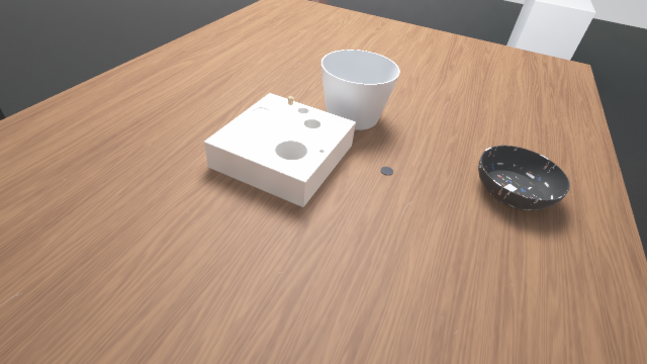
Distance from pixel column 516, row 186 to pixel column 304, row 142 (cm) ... 38.9 centimetres
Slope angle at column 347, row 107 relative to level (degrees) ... 79°
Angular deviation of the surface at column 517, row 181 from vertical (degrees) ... 90°
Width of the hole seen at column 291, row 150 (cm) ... 5.4 centimetres
